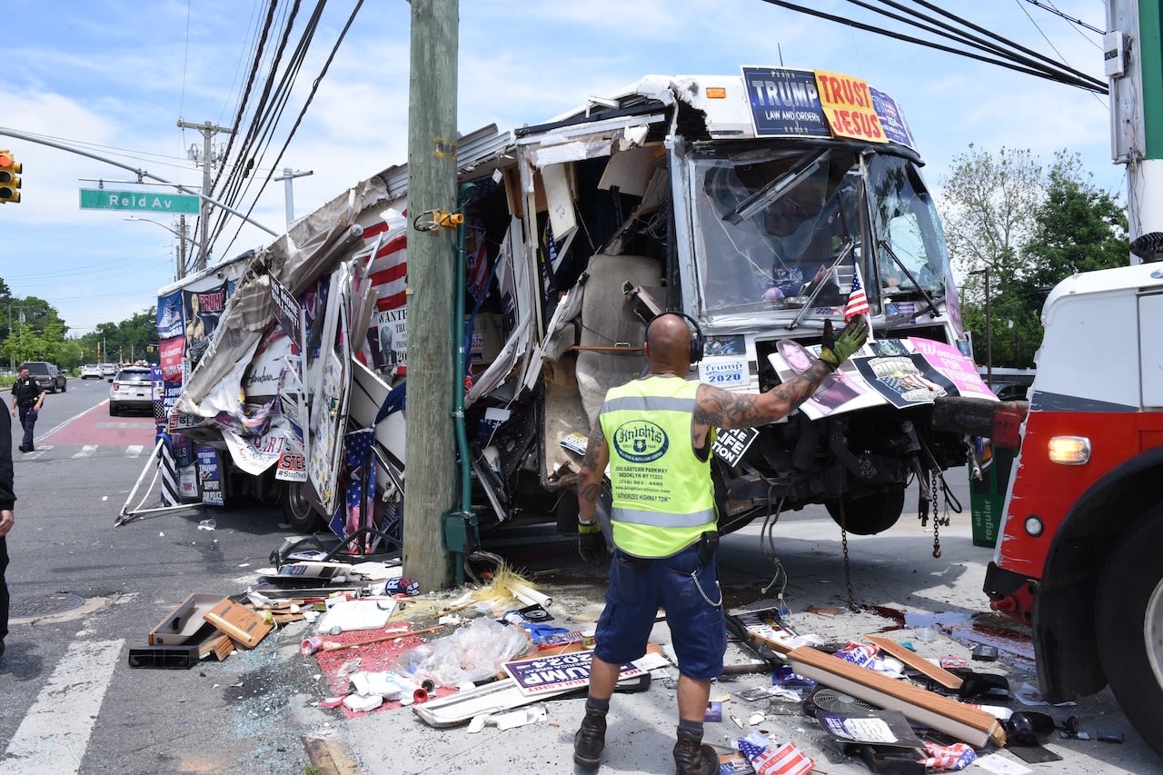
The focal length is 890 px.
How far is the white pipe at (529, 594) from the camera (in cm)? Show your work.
Endpoints: (511, 584), (547, 607)
Actual size ~ 28.8 cm
Size in the image = sqrt((547 - 511)**2 + (607 - 584)**2) = 43 px
Depth = focal length * actual size / size in the image = 890 * 28.8 / 43 = 596.1 cm
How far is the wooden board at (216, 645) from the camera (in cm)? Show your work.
Endpoints: (198, 649), (234, 649)
Actual size ~ 21.0 cm
Size in the image = 234 - 198 = 36 px
Depth = focal length * actual size / size in the image = 890 * 21.0 / 36 = 519.2 cm
